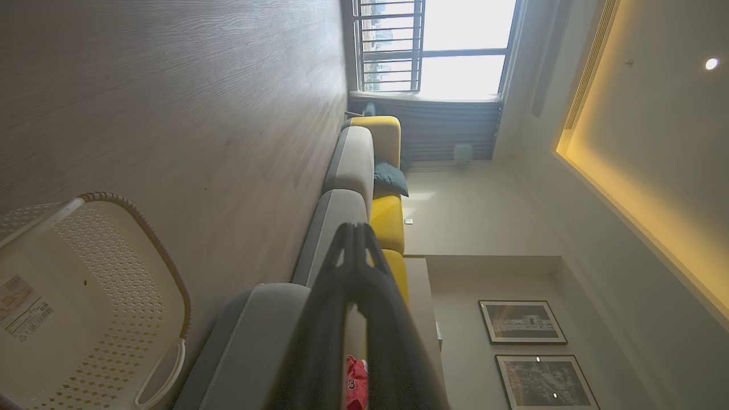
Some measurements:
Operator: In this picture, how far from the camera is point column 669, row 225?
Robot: about 181.6 cm
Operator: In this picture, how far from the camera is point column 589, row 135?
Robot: about 275.0 cm
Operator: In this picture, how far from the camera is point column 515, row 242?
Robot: about 258.5 cm
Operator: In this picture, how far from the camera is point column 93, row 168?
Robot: about 45.1 cm
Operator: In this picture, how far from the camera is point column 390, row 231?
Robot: about 232.4 cm
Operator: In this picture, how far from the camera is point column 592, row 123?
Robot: about 272.7 cm
